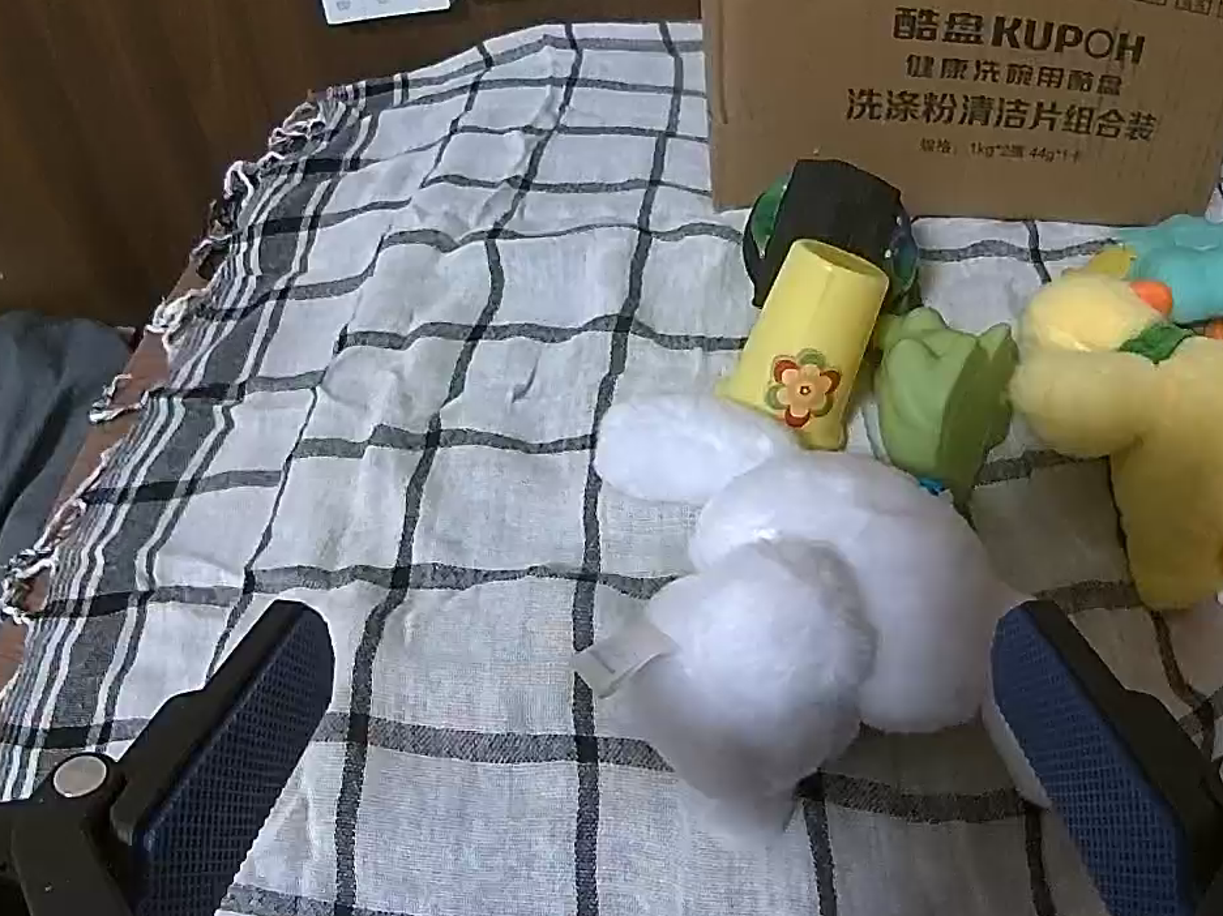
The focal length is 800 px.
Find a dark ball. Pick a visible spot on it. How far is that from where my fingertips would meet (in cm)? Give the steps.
Where the fingertips would meet: pixel (658, 588), depth ≈ 13.1 cm
Dark ball: pixel (833, 206), depth ≈ 24.8 cm
Forward = object depth - fingertip depth = 24.8 - 13.1 = 11.7 cm
Right of the fingertips ≈ 5.5 cm
Down from the fingertips ≈ -9.0 cm
Total distance = √(forward² + right² + down²) = √(11.7² + 5.5² + (-9.0)²) = 15.8 cm
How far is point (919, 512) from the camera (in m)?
0.173
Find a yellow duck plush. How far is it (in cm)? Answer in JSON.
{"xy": [1166, 435], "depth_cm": 18.1}
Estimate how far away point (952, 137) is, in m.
0.291
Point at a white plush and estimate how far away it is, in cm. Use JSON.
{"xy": [800, 604], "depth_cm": 14.5}
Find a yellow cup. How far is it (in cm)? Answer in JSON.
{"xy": [807, 343], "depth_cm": 22.3}
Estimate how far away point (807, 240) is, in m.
0.233
